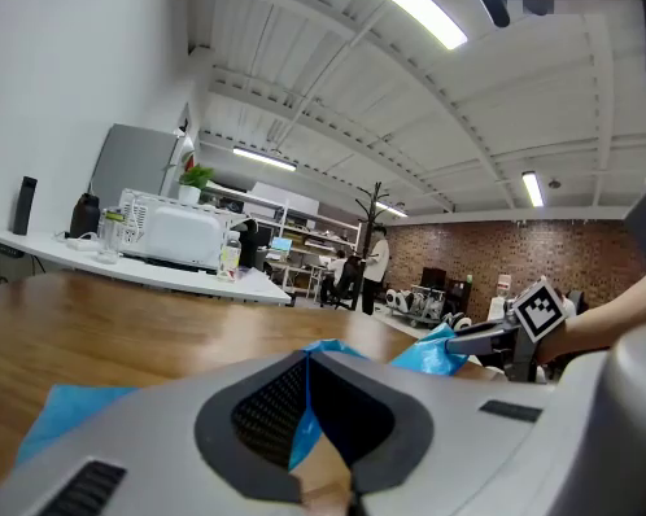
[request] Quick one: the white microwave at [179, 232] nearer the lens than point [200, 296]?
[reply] No
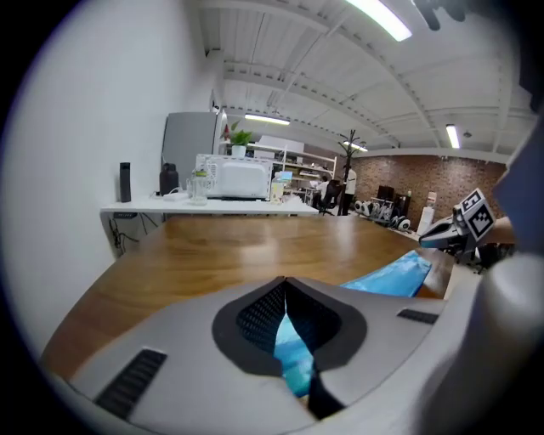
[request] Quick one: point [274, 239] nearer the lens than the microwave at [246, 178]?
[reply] Yes
